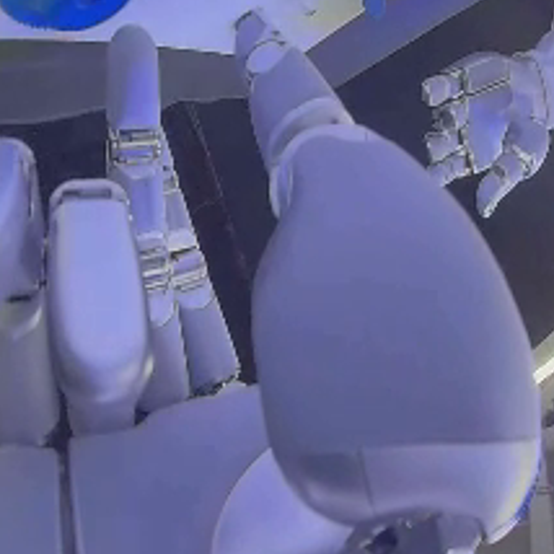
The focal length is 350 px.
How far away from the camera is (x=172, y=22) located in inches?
6.54

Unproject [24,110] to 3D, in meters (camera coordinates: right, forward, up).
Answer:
(-0.154, 0.165, 0.075)

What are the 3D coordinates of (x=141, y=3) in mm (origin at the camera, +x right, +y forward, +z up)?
(-65, 135, 103)

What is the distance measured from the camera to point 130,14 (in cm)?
13.8

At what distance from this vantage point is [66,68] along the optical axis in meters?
0.155

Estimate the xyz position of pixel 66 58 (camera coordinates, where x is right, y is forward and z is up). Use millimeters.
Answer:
(-112, 146, 89)

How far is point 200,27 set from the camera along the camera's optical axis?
18.9 cm

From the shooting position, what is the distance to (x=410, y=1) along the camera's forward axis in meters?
0.348

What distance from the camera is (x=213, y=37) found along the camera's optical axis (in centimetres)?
20.9

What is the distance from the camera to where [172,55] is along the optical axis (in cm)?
21.5

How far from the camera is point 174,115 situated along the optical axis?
2.567 feet

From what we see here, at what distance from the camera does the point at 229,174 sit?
35.76 inches
